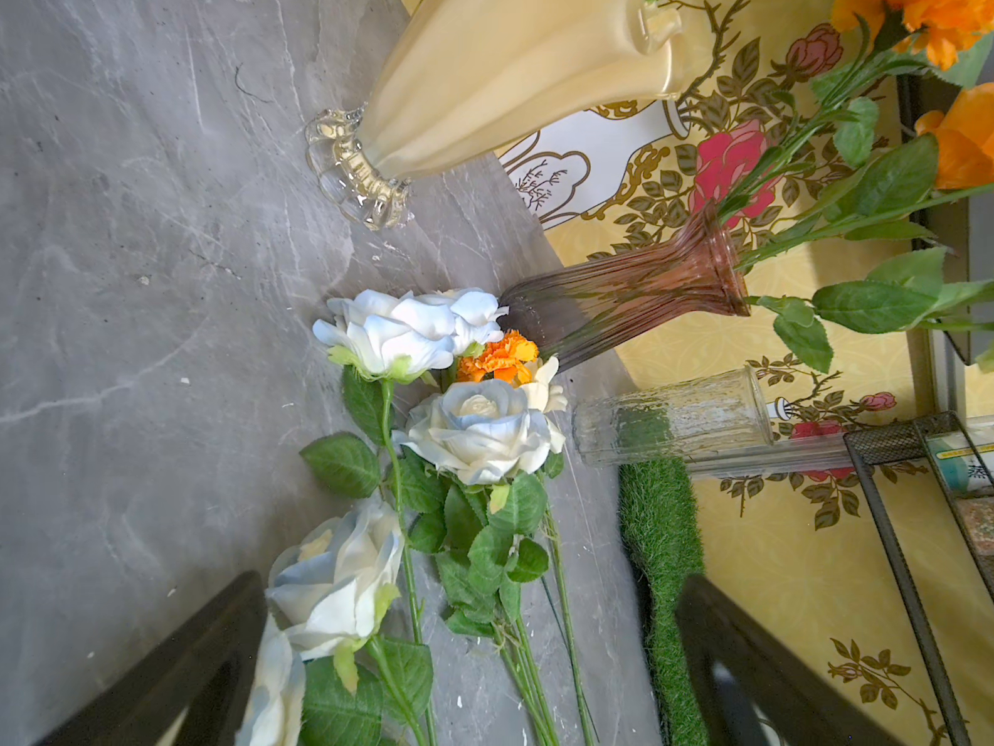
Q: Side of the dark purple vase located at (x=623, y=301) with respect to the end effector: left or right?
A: right
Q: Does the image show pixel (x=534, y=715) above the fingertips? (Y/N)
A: N
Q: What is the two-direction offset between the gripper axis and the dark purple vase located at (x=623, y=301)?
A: 0.145 meters to the right, then 0.042 meters down
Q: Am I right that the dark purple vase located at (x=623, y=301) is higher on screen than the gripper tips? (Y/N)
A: Y
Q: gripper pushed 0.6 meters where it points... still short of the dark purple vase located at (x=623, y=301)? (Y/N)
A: N
